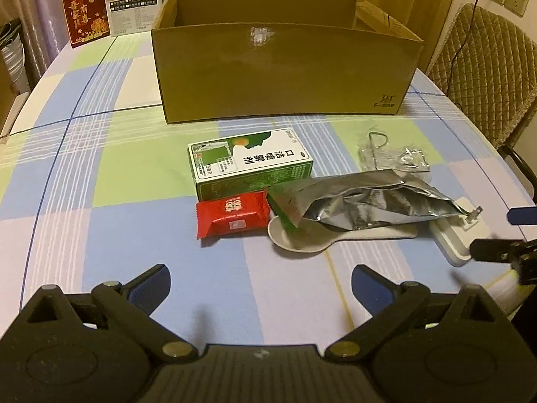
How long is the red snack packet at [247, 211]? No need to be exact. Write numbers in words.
sixty-one millimetres

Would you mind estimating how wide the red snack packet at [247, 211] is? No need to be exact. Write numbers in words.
thirty millimetres

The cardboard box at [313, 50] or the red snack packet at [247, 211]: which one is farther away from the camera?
the cardboard box

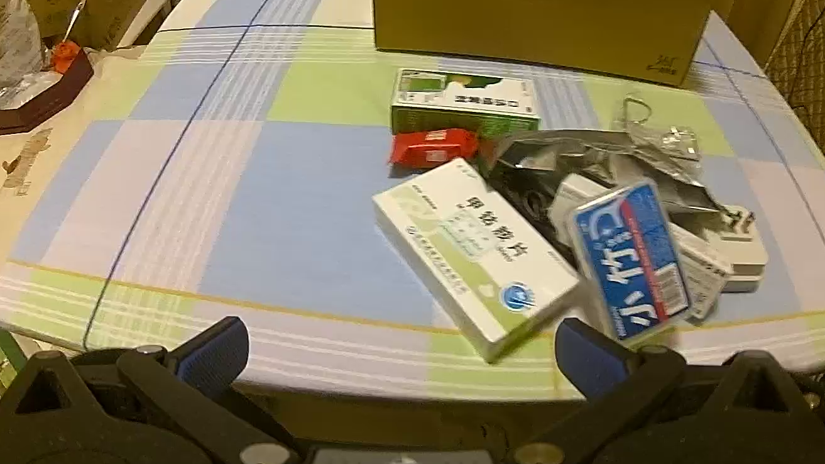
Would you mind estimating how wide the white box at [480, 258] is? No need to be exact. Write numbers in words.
sixty-nine millimetres

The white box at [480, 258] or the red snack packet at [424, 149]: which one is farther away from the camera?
the red snack packet

